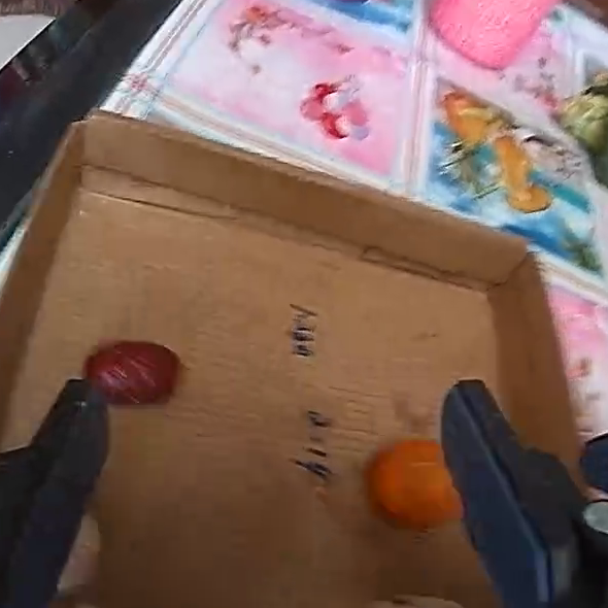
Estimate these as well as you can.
(1) Is a leftward sweep from the image centre the one that risks meeting the dark red date?
A: no B: yes
Solution: B
(2) Which way should the dark red date slide to reach the nearer side edge of the photo, right or left?
A: left B: right
Solution: A
